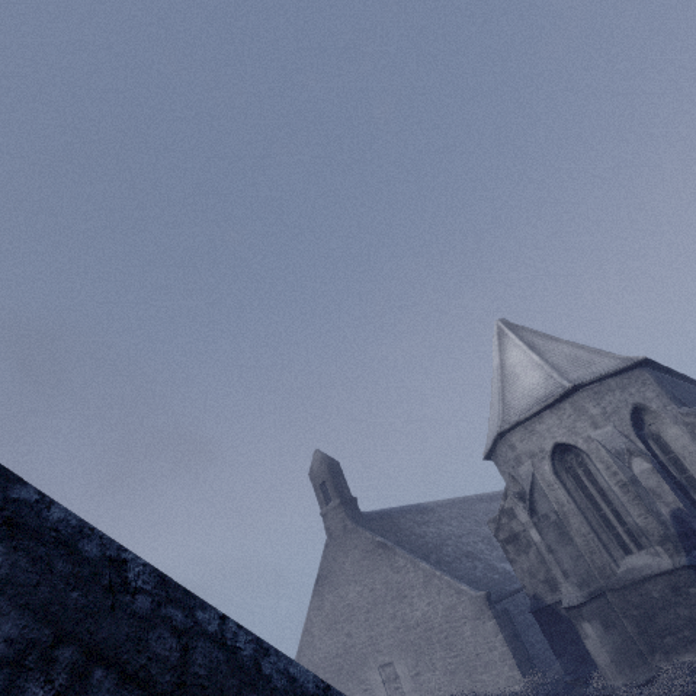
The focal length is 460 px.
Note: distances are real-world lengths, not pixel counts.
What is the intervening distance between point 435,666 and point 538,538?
10.3 meters

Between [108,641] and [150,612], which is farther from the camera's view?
[150,612]

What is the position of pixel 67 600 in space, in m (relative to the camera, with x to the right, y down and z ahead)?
(-0.74, 0.66, 1.17)

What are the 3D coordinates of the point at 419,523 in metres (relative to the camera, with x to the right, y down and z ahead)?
(4.00, 10.33, 27.90)

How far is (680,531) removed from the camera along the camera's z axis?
12710 millimetres

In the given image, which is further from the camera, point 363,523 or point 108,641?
point 363,523

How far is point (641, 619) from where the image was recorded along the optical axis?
13651mm

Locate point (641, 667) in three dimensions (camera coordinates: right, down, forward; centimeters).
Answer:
(772, 853, 1329)

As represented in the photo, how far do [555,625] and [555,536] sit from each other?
386cm

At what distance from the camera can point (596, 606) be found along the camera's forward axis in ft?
45.6

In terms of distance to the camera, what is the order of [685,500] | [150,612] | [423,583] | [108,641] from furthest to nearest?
1. [423,583]
2. [685,500]
3. [150,612]
4. [108,641]

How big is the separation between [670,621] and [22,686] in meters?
16.7

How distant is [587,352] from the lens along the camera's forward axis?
17.5m

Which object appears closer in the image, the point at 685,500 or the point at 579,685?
the point at 685,500

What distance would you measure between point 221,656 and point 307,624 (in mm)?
28768

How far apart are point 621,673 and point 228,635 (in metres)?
15.8

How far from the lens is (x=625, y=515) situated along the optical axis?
1458 centimetres

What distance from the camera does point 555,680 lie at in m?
17.7

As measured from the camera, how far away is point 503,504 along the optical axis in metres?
18.3

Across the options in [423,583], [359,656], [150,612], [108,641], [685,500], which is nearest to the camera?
[108,641]

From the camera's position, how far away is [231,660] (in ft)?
4.52

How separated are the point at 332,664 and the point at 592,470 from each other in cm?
1802

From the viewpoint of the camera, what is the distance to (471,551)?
83.0 ft
